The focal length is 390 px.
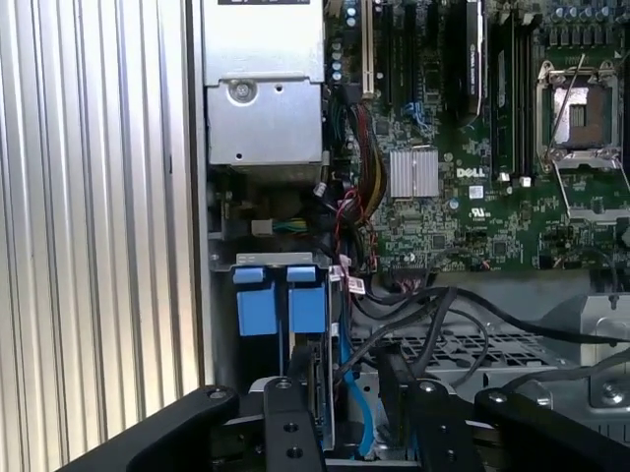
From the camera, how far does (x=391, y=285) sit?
369 millimetres

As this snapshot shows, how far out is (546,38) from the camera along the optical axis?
1.152ft

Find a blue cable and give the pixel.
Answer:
(367, 424)

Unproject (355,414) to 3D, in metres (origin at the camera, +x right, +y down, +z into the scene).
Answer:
(0.028, 0.116, 0.259)

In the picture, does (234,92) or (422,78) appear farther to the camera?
(422,78)

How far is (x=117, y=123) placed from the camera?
14.55 inches

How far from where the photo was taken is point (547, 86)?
0.35 m

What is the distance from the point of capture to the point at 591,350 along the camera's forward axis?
284mm

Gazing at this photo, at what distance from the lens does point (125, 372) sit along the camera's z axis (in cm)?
37.7

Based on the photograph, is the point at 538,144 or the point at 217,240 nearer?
the point at 217,240

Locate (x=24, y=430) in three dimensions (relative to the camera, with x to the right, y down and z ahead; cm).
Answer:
(-28.2, 18.4, 37.5)

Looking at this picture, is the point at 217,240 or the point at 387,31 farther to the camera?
the point at 387,31

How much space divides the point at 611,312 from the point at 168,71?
42.8cm

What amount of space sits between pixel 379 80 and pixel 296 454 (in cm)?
33.2

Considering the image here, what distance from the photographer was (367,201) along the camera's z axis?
0.30 metres

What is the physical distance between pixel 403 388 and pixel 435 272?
256 mm

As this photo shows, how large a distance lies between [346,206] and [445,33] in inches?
7.57

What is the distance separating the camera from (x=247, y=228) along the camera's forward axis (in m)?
0.24
